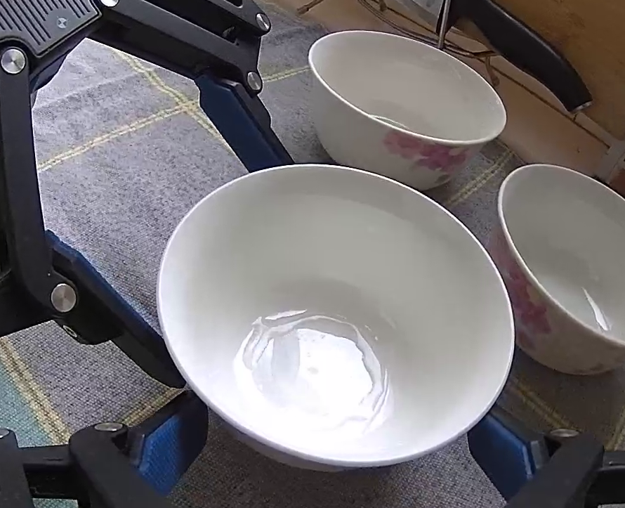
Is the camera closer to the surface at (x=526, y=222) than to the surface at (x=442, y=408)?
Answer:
no
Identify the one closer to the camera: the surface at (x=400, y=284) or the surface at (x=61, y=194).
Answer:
the surface at (x=400, y=284)
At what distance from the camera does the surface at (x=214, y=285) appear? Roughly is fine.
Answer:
16cm
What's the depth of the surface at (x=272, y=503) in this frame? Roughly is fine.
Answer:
17cm
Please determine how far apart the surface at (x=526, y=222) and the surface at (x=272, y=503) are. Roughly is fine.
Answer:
18cm
